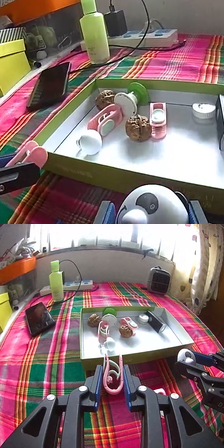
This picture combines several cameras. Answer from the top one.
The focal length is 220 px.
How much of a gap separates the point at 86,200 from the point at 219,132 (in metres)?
0.146

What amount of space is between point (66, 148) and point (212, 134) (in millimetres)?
166

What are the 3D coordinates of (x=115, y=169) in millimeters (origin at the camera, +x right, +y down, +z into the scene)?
(2, 44, 166)

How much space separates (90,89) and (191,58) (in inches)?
8.51

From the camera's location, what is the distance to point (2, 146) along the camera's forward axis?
1.013 feet

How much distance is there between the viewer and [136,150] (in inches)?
8.90

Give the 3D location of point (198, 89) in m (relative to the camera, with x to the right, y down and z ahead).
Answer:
(0.102, -0.029, 0.250)

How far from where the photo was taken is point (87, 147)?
0.744 ft

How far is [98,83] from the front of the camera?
320 millimetres

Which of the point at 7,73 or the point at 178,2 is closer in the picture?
the point at 7,73

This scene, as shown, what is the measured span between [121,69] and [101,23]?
120mm

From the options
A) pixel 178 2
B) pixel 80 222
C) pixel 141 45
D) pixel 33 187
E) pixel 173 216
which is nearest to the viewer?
pixel 173 216

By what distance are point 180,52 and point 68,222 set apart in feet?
1.298

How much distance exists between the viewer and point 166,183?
14.9 cm

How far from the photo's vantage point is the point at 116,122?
267 mm

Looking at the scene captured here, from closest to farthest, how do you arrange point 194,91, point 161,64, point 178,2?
point 194,91, point 161,64, point 178,2

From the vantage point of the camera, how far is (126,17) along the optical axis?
68.6 centimetres

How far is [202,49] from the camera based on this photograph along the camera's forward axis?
43.7 cm

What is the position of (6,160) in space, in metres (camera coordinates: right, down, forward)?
(-0.092, 0.037, 0.170)

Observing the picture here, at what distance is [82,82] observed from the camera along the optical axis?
1.353ft

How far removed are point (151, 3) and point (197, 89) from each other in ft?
1.610

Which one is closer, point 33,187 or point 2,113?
point 33,187

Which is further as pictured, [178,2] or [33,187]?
[178,2]
